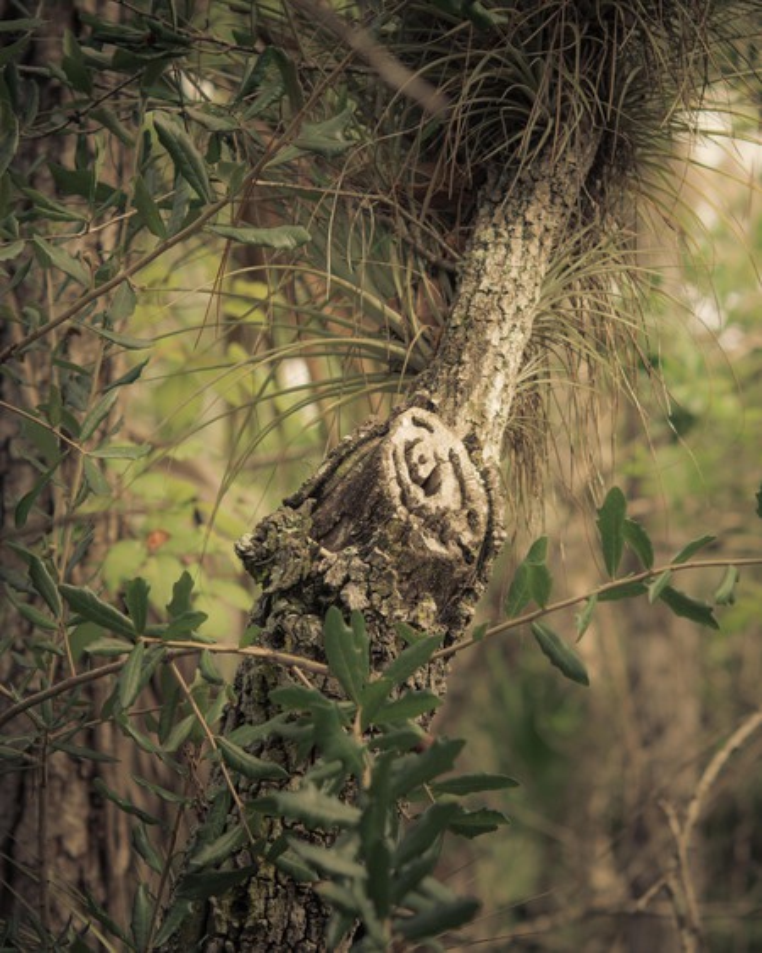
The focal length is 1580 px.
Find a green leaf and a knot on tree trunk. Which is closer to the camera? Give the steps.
Green leaf: pixel (312, 808), depth ≈ 72.5 cm
Knot on tree trunk: pixel (385, 530), depth ≈ 86.8 cm
Compare the depths: 72.5 < 86.8
Answer: green leaf
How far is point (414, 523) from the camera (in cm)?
87.0
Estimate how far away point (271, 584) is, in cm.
88.2
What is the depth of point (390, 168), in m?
1.02
